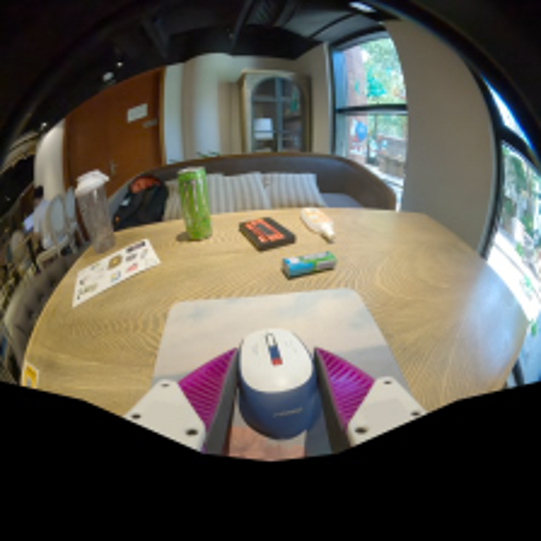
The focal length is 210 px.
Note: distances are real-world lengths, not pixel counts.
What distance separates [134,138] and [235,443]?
10.991 ft

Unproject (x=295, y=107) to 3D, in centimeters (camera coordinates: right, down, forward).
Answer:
(33.2, -216.7, 217.7)

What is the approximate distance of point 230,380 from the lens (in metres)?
0.114

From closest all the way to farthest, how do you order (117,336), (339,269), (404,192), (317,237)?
(117,336) < (339,269) < (317,237) < (404,192)

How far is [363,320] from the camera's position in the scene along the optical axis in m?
0.245

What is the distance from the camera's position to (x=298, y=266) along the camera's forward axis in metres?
0.315

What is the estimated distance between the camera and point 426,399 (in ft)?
0.457

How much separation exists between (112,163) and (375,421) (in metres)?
3.479

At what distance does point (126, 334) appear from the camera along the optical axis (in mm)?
222

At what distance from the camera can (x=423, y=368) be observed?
17.3 cm

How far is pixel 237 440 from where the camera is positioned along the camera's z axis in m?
0.131

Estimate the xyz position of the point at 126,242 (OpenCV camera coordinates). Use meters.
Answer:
(-0.371, -0.070, 0.448)

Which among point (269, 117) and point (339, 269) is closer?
point (339, 269)

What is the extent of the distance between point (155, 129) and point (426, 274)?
10.709 feet

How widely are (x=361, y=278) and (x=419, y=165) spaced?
1.268 meters

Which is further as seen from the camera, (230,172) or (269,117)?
(269,117)

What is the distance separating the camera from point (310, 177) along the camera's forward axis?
4.293 feet

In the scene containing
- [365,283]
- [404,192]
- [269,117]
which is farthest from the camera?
[269,117]

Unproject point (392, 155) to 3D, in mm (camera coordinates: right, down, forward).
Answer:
(1057, -994, 1407)

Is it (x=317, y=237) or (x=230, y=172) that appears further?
(x=230, y=172)

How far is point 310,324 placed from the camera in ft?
0.799

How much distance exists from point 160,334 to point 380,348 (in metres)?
0.263

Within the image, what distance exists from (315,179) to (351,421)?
149.3 cm
